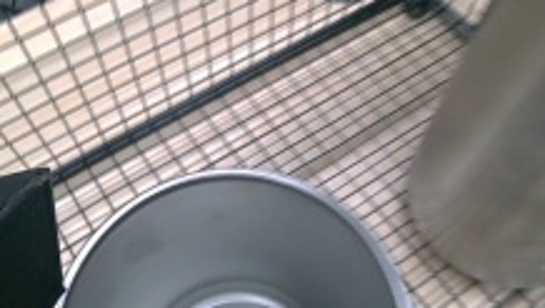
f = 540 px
[INFO] camera-nearest of point (483,133) and point (16,111): Point (483,133).
[INFO] point (478,73) z distance from camera: 17.6 cm.
[INFO] farther object (point (101,211) | point (48,38)): Point (48,38).
